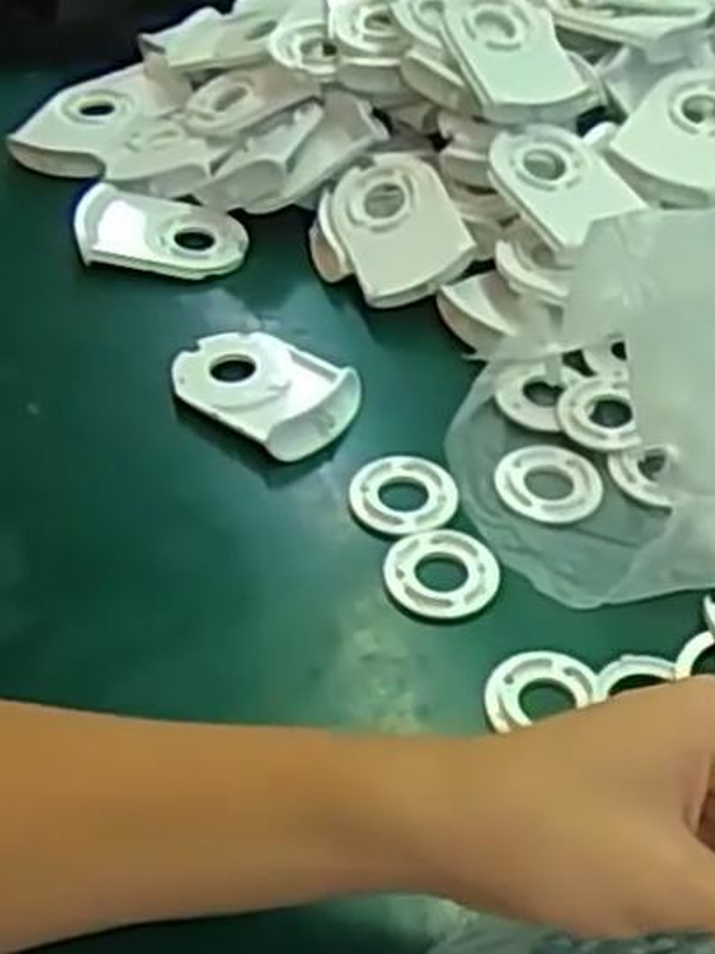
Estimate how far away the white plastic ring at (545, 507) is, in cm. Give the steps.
Opposite edges: (493, 484), (603, 484)
Actual span ≈ 4.7 cm
Span in the image = 603 - 493 = 110 px
Focal length ≈ 1310 px
Distance = focal length * actual span / span in the image = 1310 * 4.7 / 110 = 56.0 cm
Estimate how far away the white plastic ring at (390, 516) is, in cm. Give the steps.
Opposite edges: (347, 496), (459, 496)
Actual span ≈ 4.6 cm
Span in the image = 459 - 347 = 112 px
Distance = focal length * actual span / span in the image = 1310 * 4.6 / 112 = 53.8 cm
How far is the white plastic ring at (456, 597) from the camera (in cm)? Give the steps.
Opposite edges: (382, 575), (501, 575)
Actual span ≈ 4.7 cm
Span in the image = 501 - 382 = 119 px
Distance = focal length * actual span / span in the image = 1310 * 4.7 / 119 = 51.7 cm
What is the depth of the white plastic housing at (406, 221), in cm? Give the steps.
Opposite edges: (352, 166), (433, 292)
Actual span ≈ 7.4 cm
Span in the image = sqrt((433 - 352)^2 + (292 - 166)^2) = 150 px
Distance = focal length * actual span / span in the image = 1310 * 7.4 / 150 = 64.6 cm
